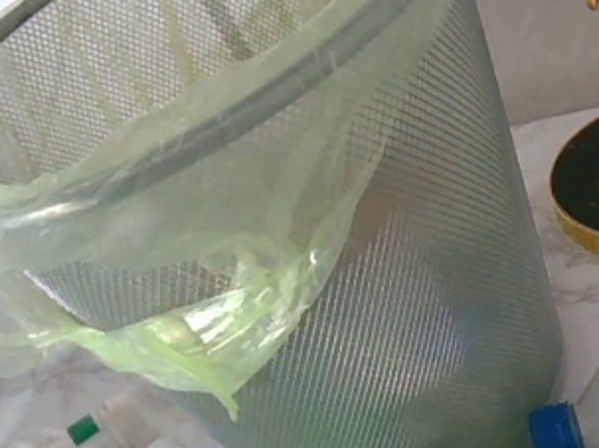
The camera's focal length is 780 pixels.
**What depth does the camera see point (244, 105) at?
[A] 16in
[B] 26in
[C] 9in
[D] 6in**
[C] 9in

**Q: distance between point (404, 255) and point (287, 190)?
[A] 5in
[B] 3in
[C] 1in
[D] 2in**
[B] 3in

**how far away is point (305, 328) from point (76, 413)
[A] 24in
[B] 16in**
[B] 16in

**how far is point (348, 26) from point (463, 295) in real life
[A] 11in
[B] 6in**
[B] 6in

